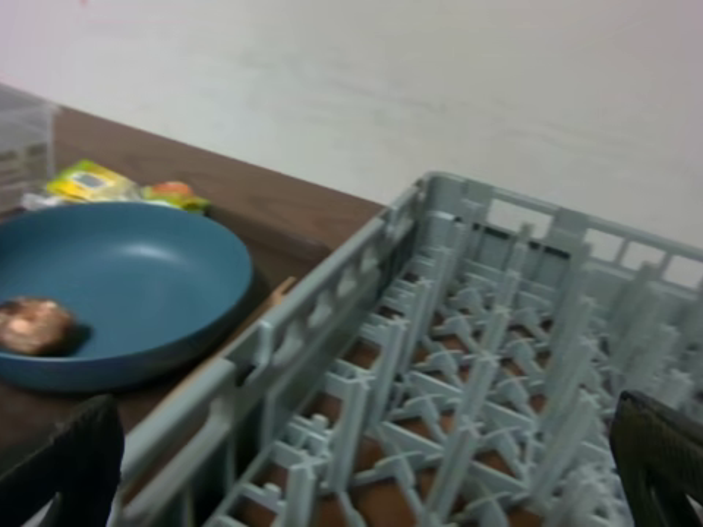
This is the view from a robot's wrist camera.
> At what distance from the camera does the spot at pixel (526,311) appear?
~427 mm
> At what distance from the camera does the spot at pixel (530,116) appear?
~539 mm
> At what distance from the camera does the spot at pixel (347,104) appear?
~615 mm
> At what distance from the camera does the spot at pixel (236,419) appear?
~229 mm
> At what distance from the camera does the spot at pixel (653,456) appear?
~78 mm
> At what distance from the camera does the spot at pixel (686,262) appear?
~534 mm
